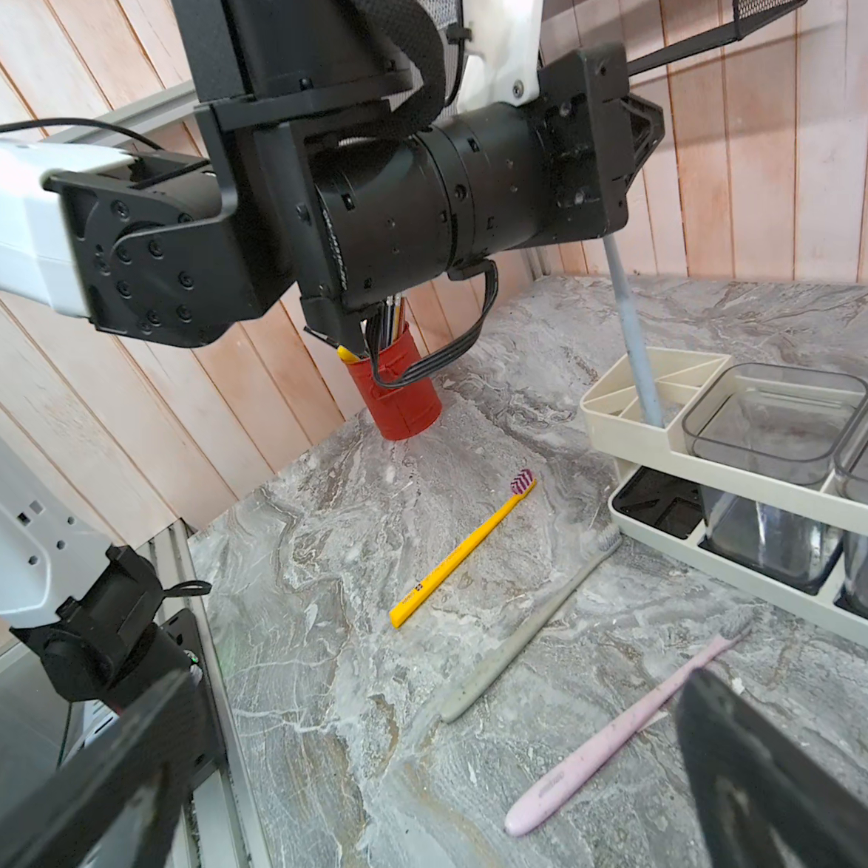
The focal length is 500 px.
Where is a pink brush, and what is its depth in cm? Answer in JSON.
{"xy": [556, 786], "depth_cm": 27.9}
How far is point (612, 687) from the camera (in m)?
0.314
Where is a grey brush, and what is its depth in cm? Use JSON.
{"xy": [492, 666], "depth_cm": 34.8}
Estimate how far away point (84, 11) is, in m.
0.554
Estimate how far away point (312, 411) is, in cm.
77.7
